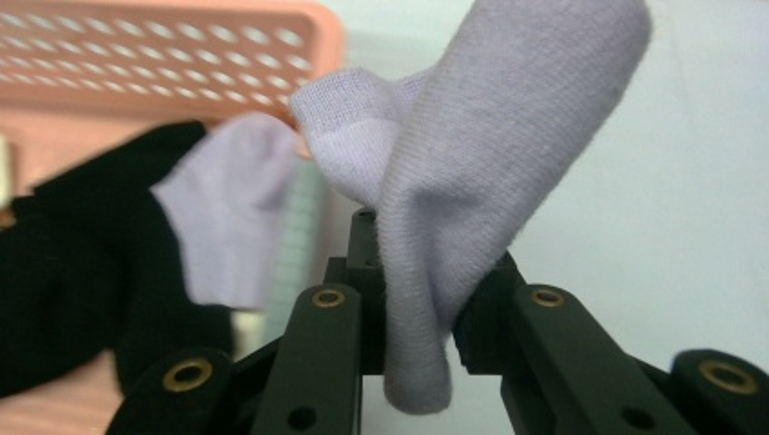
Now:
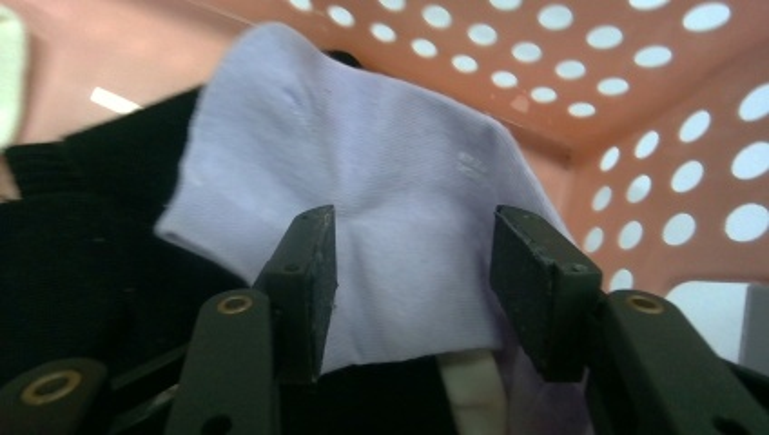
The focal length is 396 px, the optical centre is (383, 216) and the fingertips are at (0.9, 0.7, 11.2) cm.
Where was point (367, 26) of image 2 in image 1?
[201, 93]
